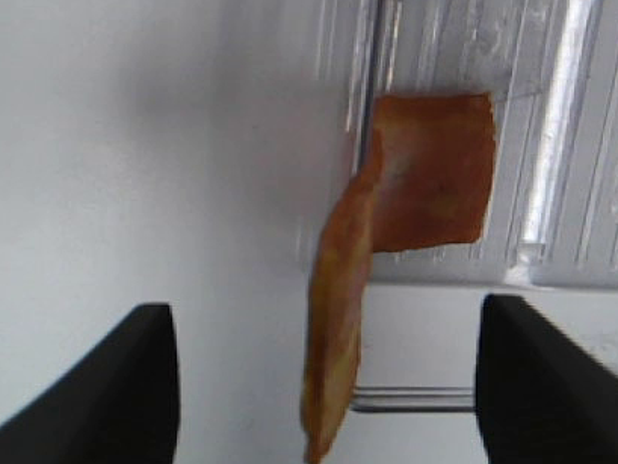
The lateral offset of the brown-red bacon strip located at column 426, row 170 from the gripper fingertips is 3 centimeters right.
The remaining forward travel before the fingers are even with the brown-red bacon strip located at column 426, row 170 is 8 centimeters.
